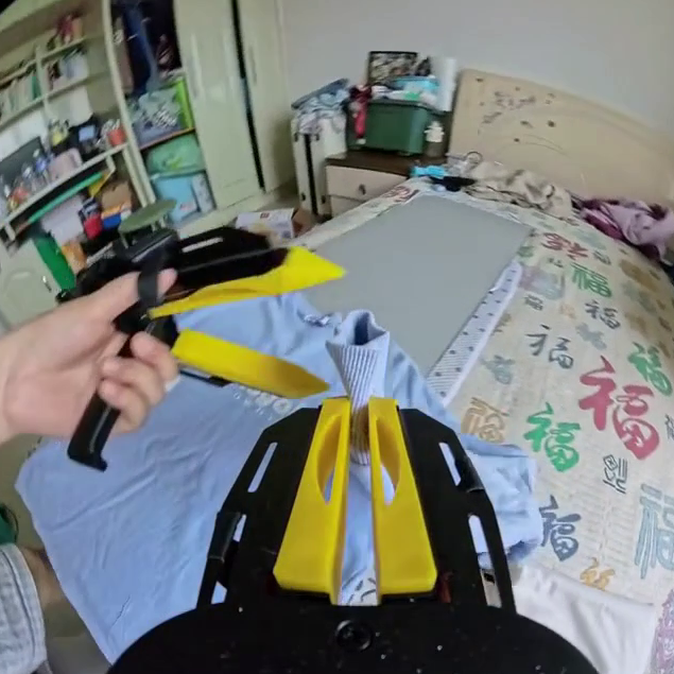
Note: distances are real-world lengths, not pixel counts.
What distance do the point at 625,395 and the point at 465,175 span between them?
1261 millimetres

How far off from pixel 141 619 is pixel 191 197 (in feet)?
8.293

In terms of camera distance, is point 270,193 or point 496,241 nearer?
point 496,241

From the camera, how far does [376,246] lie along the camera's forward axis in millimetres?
852

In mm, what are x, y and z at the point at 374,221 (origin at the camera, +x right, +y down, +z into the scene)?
(119, -397, 1000)

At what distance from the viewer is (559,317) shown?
0.615 metres

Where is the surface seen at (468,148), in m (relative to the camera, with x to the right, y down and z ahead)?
(0.740, -1.175, 1.553)

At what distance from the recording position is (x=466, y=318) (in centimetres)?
60.3

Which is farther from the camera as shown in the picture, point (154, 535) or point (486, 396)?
point (486, 396)

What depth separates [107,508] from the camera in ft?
1.113

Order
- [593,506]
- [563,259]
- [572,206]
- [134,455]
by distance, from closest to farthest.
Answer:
[593,506], [134,455], [563,259], [572,206]

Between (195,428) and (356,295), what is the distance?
0.429 metres

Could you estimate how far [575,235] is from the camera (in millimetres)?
1004

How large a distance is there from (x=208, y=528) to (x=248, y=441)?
13.9cm

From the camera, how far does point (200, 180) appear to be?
6.812ft

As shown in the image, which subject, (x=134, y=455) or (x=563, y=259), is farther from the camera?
(x=563, y=259)

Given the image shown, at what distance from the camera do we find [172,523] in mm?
327

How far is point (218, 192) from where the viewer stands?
2.174m

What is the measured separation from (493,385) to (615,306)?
60.3 cm

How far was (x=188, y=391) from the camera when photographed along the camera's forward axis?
1.627 ft

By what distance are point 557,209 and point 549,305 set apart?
843 millimetres

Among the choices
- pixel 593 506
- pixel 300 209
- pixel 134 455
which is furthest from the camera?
pixel 300 209

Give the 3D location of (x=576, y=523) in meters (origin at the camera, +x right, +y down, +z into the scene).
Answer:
(0.346, 0.247, 0.282)
